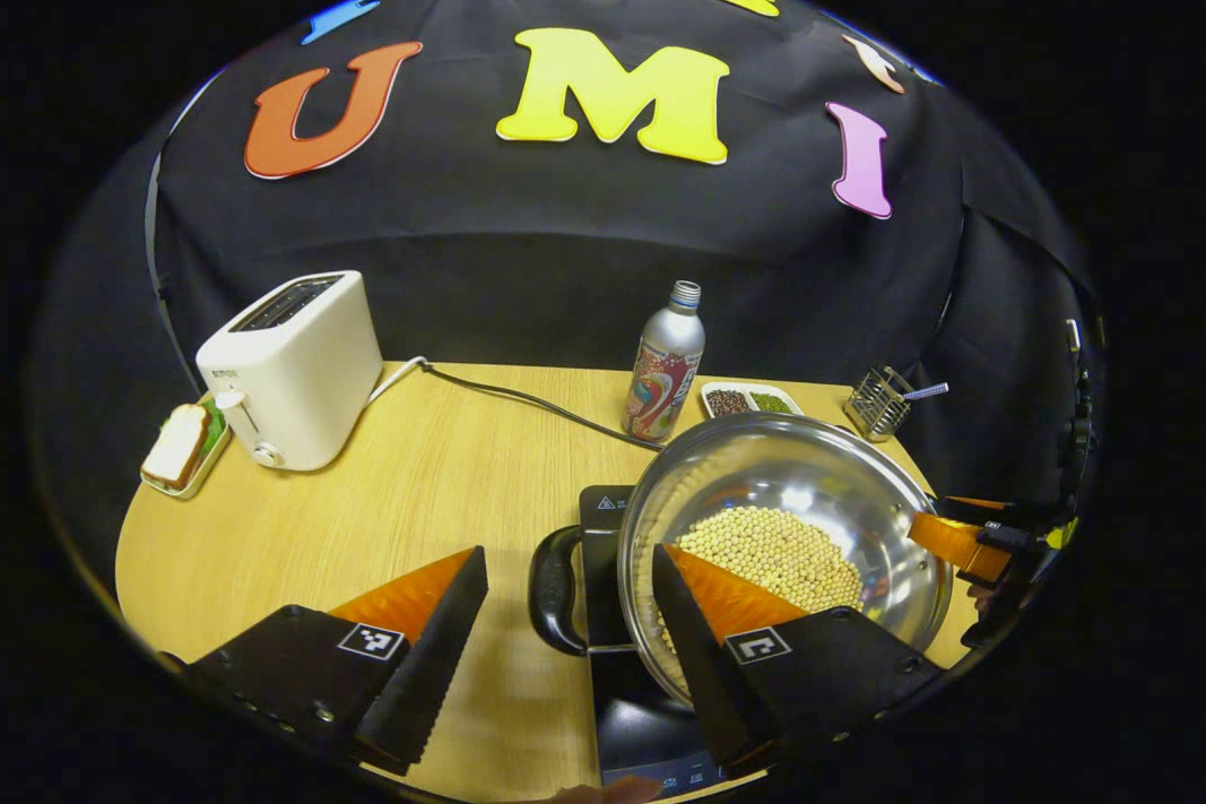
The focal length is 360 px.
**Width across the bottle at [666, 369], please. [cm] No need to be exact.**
6

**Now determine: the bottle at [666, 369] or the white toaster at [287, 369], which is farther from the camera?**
bottle

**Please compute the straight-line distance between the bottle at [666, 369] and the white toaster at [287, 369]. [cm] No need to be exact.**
34

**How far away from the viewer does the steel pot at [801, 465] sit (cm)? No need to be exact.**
25

